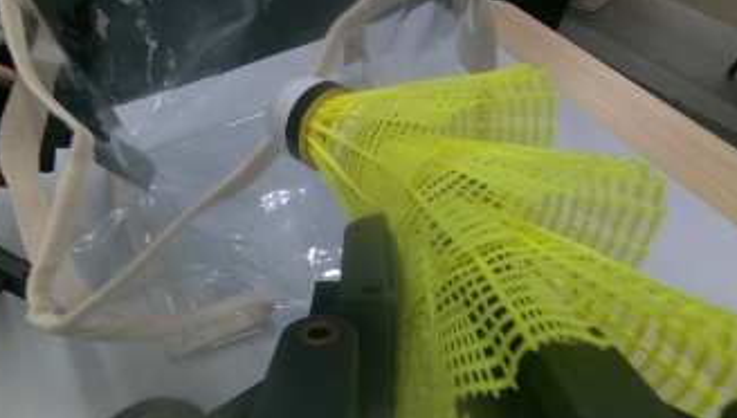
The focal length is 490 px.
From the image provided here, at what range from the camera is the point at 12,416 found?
0.282 meters

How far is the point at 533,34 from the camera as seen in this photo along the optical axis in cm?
55.5

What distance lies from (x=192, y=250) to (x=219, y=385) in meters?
0.103

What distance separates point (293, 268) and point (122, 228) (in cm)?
13.8

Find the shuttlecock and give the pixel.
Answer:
(477, 201)

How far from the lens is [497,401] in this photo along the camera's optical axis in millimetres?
70

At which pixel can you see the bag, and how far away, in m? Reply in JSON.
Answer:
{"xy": [176, 180], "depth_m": 0.398}

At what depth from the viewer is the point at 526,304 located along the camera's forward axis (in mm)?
72

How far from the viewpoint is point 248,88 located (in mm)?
476

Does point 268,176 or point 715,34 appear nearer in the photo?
point 268,176

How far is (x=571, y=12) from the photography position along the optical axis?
6.100ft

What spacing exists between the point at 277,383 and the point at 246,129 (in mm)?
401

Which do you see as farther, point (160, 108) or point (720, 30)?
point (720, 30)

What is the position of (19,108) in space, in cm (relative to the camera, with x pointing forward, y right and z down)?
(24.3, -17.3, -5.0)

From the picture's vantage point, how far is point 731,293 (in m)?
0.321

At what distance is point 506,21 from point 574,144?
8.93 inches

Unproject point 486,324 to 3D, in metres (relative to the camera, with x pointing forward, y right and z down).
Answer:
(0.073, 0.018, 0.017)

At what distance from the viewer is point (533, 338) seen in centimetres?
6.7

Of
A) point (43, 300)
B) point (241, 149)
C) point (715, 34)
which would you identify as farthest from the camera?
point (715, 34)
